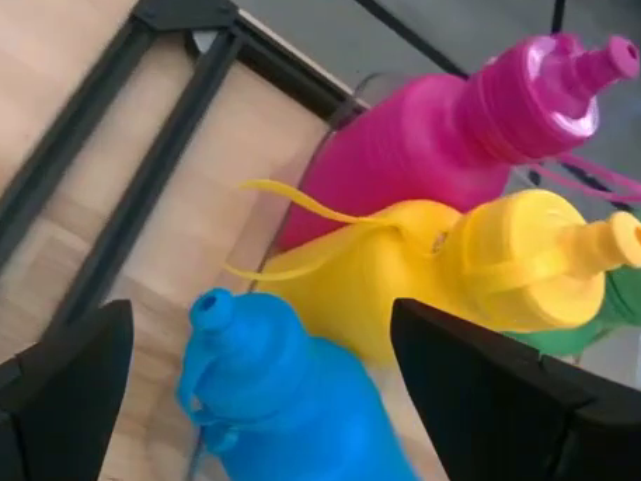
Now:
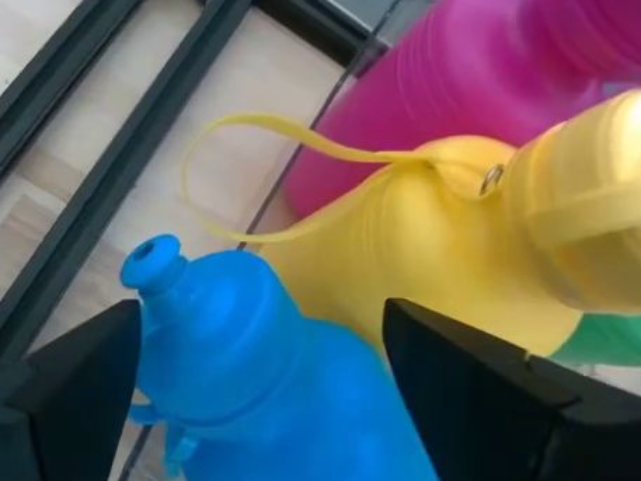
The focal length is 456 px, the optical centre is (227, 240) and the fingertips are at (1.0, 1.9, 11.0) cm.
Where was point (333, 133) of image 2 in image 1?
[320, 188]
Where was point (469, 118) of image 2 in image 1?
[421, 184]
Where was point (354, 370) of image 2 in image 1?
[351, 383]
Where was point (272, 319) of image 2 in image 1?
[295, 347]
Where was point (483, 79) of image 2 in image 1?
[429, 154]
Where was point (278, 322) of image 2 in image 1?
[298, 348]
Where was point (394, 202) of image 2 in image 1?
[372, 255]
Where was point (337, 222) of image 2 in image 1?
[330, 266]
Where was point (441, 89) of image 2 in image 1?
[399, 159]
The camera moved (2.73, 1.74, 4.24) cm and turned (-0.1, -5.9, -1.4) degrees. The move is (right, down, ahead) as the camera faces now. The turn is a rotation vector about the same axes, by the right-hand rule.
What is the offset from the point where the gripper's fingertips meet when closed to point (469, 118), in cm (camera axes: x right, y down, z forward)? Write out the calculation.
In image 1: (421, 184)
Lens distortion: small
Corrected for the turn = (421, 184) rotated by (0.1, 5.9, 1.4) degrees = (481, 186)
Shift in y = 186 - 118 = 68 px
Pixels from centre = 186 - 240 = -54 px
Depth = (focal length * move down - pixels from centre * move ahead) / shift = (456 * 1.74 - (-54) * 4.24) / 68 = (793.44 - (-228.96)) / 68 = 1022.4 / 68 = 15.0 cm
Right of the camera = (x - centre x) * depth / focal length = (469 - 227) * 15.0 / 456 = 8.0 cm
Down from the camera = (y - centre y) * depth / focal length = (118 - 240) * 15.0 / 456 = -4.0 cm
Offset = (right, down, depth) - fingertips = (8.0, -4.0, 15.0) - (1.0, 1.9, 11.0) = (7.0, -5.9, 4.0) cm
Between the fingers? no
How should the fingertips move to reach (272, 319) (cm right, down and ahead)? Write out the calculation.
In image 1: (295, 347)
Lens distortion: small
Corrected for the turn = (295, 347) rotated by (0.1, 5.9, 1.4) degrees = (341, 351)
Shift in x = 341 - 272 = 69 px
Pixels from centre = 341 - 227 = 114 px
Depth = (focal length * move right - pixels from centre * move ahead) / shift = (456 * 2.73 - 114 * 4.24) / 69 = (1244.88 - 483.36) / 69 = 761.52 / 69 = 11.0 cm
Right of the camera = (x - centre x) * depth / focal length = (272 - 227) * 11.0 / 456 = 1.1 cm
Down from the camera = (y - centre y) * depth / focal length = (319 - 240) * 11.0 / 456 = 1.9 cm
Offset = (right, down, depth) - fingertips = (1.1, 1.9, 11.0) - (1.0, 1.9, 11.0) = (0.1, 0.0, 0.0) cm
Between the fingers? yes
